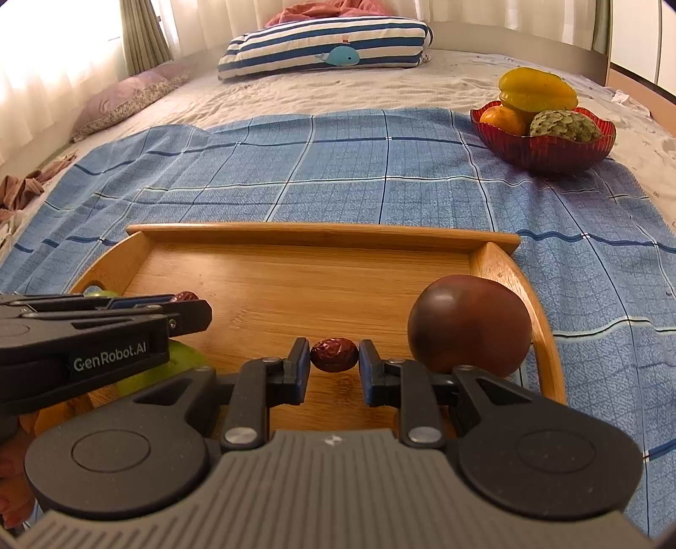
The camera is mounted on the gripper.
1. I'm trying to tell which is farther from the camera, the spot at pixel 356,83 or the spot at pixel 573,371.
The spot at pixel 356,83
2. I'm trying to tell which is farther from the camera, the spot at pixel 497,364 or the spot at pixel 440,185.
The spot at pixel 440,185
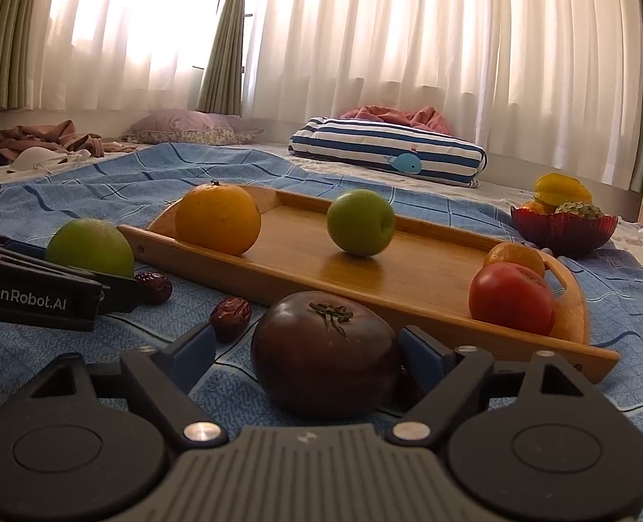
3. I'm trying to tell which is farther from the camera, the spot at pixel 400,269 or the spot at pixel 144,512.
The spot at pixel 400,269
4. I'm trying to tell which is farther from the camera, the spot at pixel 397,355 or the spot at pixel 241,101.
The spot at pixel 241,101
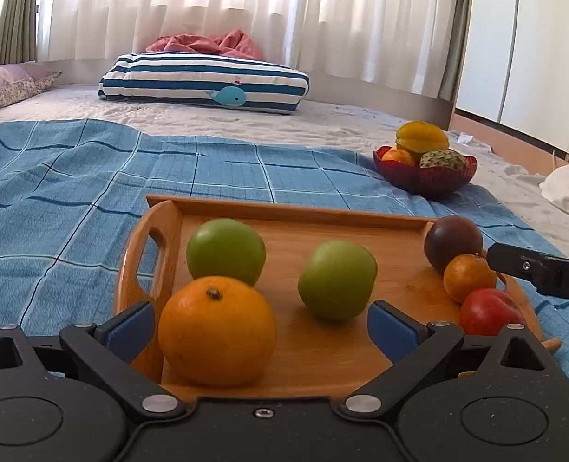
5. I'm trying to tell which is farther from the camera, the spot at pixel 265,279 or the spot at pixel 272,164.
The spot at pixel 272,164
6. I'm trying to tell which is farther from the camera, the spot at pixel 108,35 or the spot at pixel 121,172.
The spot at pixel 108,35
